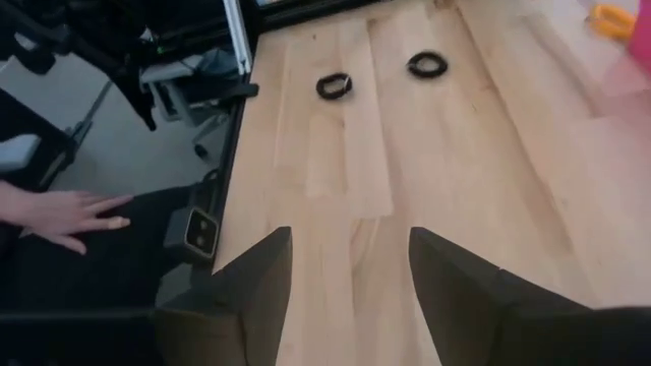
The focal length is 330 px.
The spot at (438, 114) has a depth from the camera of 0.383 m.
Checking the spot at (319, 286) against the spot at (160, 341), the farther from the camera turns out to be the spot at (319, 286).
Along the camera's viewing axis, the spot at (155, 222) is 0.747 m out.
The depth of the spot at (535, 111) is 0.349 m.
The depth of the spot at (354, 18) is 0.546 m.
The range from the camera to the spot at (603, 72) is 0.354 m.
